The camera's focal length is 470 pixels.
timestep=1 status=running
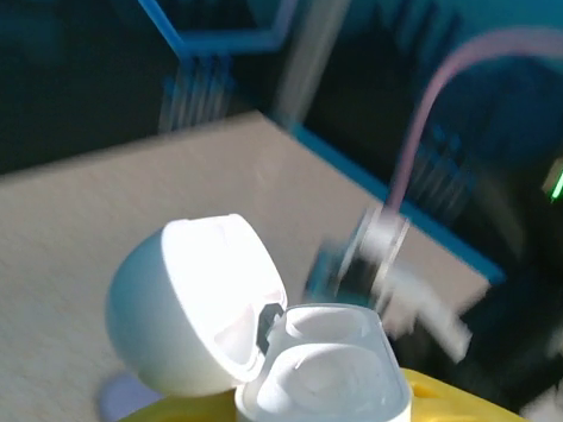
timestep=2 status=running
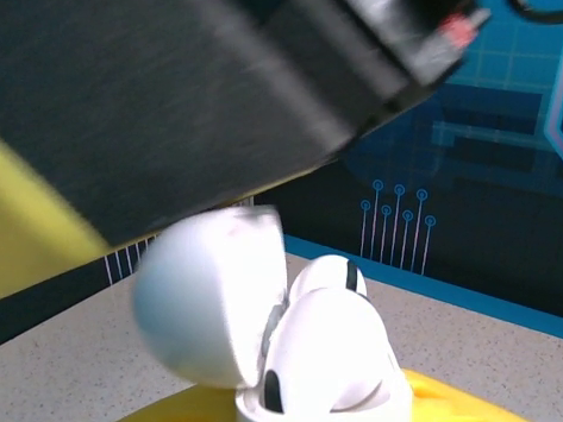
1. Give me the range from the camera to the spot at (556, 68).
534mm or so.
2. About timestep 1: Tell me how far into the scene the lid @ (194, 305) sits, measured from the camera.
It's roughly 61mm from the lens.
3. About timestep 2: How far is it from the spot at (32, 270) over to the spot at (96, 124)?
About 22mm, straight-line.
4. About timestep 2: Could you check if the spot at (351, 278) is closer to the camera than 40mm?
No.
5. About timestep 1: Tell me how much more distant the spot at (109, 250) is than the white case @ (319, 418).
The spot at (109, 250) is farther by 467mm.
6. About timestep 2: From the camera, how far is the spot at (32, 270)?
Its depth is about 64mm.
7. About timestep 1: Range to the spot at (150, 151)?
Roughly 686mm.
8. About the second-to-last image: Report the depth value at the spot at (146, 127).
675mm, roughly.
